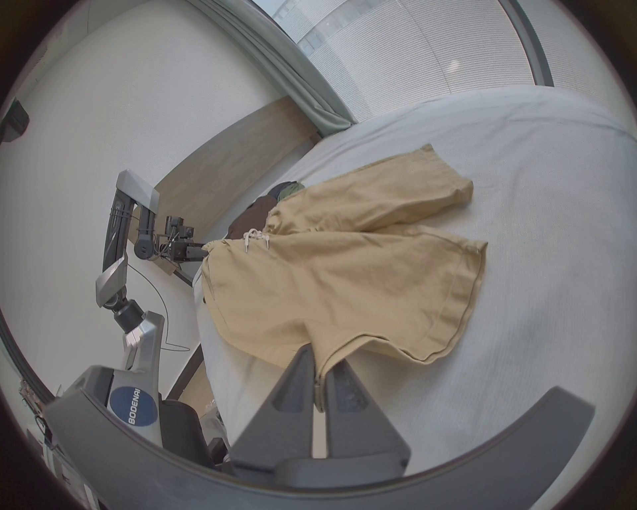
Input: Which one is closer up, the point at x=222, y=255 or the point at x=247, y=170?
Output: The point at x=222, y=255
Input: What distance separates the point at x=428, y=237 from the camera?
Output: 16.6 centimetres
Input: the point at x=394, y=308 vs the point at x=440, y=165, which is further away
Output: The point at x=440, y=165
